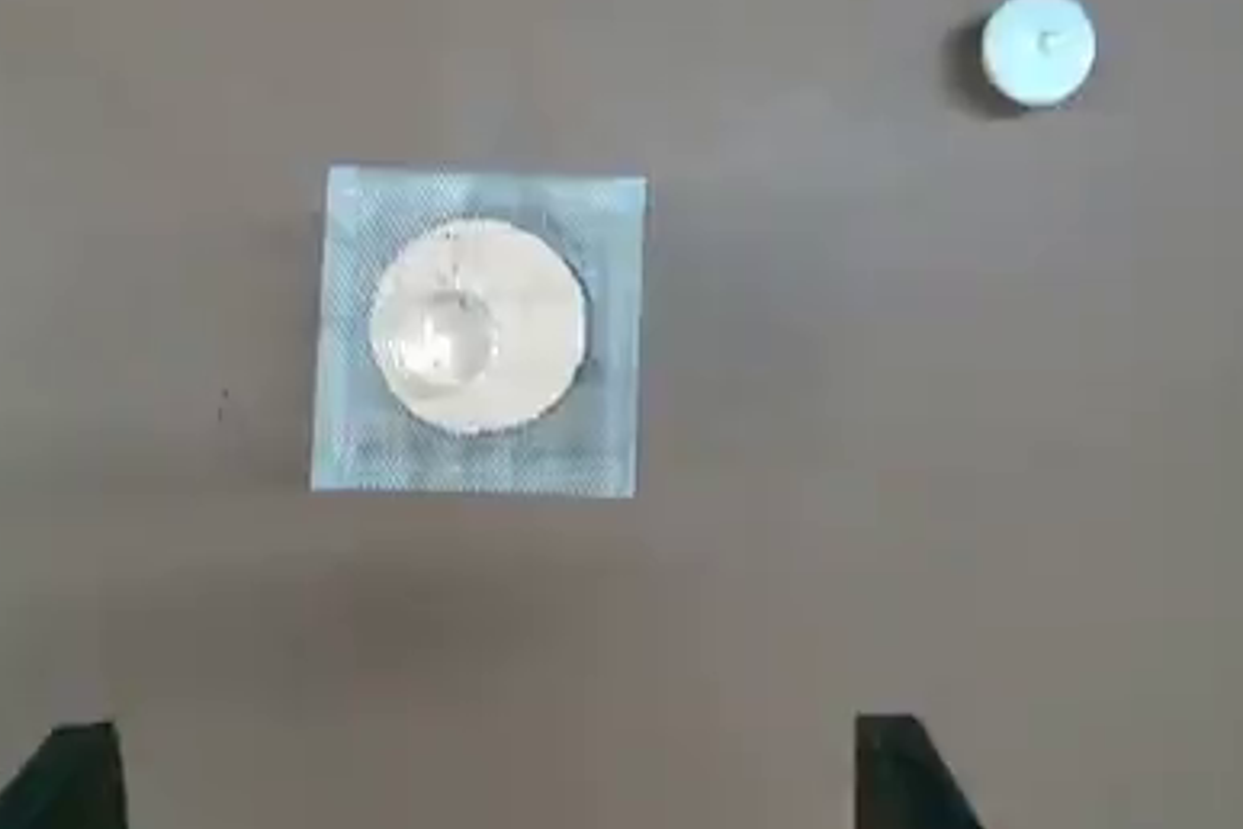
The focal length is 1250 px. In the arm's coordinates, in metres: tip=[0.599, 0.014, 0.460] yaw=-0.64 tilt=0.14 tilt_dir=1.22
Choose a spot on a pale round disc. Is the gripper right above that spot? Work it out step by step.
Pale round disc: at (476, 303)
Going straight down, the gripper lands at: (584, 443)
Error right in the picture ≈ -0.041 m
Error up in the picture ≈ 0.055 m
Picture right, in the arm's axes = (cos(yaw), sin(yaw)) = (cos(-0.64), sin(-0.64)) = (0.802, -0.597)
Picture up, in the arm's axes = (-sin(yaw), cos(yaw)) = (0.597, 0.802)
Move = error right × picture right + error up × picture up = -0.041 × (0.802, -0.597) + 0.055 × (0.597, 0.802) = (0.000, 0.069) m
Goal = tip + move = (0.599, 0.014) + (0.000, 0.069) = (0.599, 0.083) m
Length of the move = √(0.000² + 0.069²) = 0.069 m
Lined up (within 0.02 m)? 0.069 ≥ 0.02, so no
